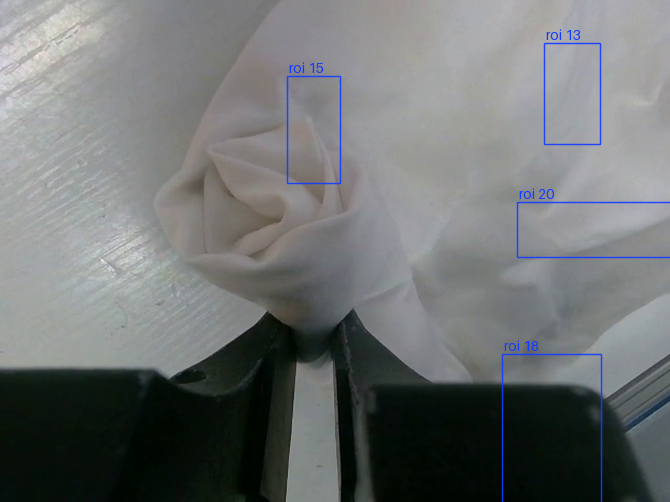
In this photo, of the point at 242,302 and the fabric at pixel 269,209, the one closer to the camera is the fabric at pixel 269,209.
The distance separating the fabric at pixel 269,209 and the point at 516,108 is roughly 4.2 inches.
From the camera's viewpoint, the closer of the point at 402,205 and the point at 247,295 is the point at 247,295.
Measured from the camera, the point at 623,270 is 9.4 inches away.
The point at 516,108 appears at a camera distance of 6.4 inches.
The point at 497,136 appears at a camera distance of 6.6 inches.
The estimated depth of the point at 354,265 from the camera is 5.9 inches.
